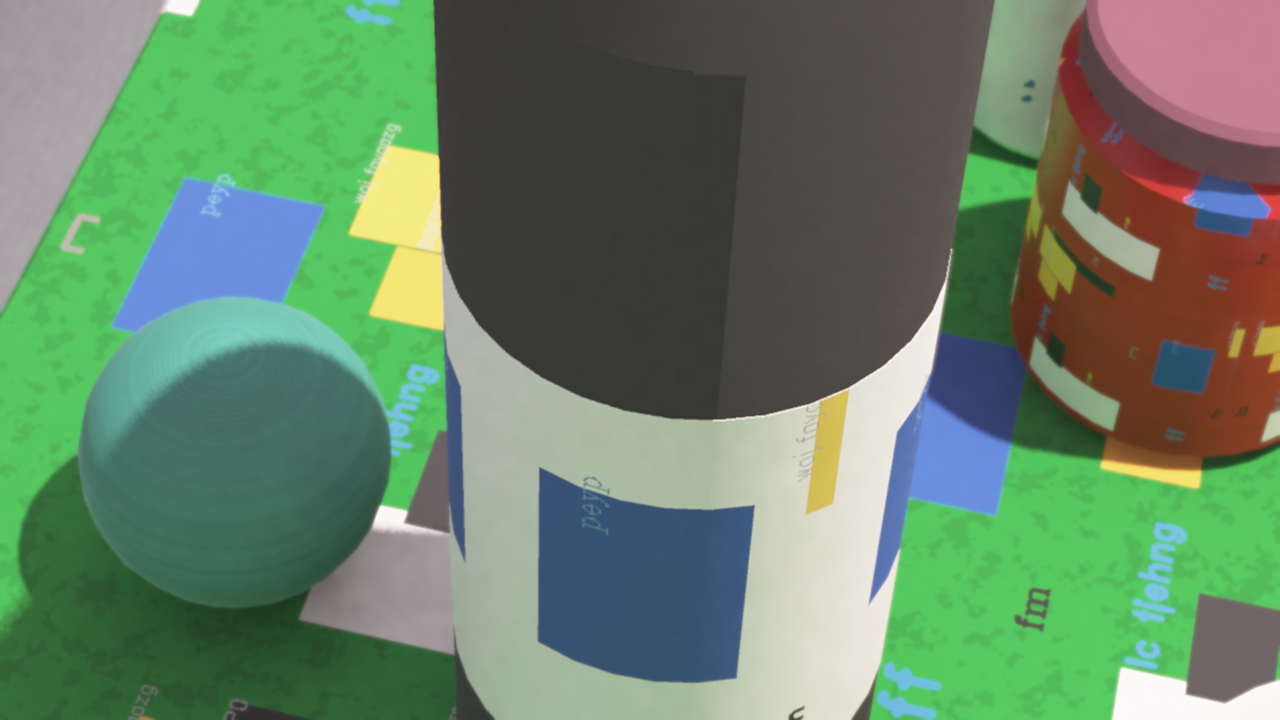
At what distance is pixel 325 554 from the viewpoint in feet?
1.903

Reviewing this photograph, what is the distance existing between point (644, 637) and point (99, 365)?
20.9cm

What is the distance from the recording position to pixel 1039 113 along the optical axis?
69.0cm

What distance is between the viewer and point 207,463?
0.561 m

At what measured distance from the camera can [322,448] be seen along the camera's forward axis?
0.569 m

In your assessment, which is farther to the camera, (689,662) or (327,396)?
(327,396)

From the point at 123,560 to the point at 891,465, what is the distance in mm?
185

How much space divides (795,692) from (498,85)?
0.157m

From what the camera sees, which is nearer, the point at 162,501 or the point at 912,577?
the point at 162,501

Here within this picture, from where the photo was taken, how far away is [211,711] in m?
0.591

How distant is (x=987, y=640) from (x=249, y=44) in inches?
10.15

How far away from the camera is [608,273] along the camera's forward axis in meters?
0.425

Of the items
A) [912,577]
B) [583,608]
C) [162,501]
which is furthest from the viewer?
[912,577]

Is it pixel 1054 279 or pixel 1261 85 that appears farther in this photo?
pixel 1054 279

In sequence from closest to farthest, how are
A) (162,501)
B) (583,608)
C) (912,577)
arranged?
(583,608) → (162,501) → (912,577)

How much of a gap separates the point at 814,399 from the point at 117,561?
224 millimetres

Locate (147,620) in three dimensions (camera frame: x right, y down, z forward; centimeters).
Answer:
(-10.8, 5.7, 60.6)

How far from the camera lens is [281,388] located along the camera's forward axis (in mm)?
567

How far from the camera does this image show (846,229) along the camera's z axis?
0.421 metres

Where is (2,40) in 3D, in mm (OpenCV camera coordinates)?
(-379, -190, 1644)

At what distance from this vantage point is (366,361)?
65.6 cm

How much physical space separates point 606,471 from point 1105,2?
7.49 inches

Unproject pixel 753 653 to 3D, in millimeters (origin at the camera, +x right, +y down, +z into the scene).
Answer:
(21, 53, 502)
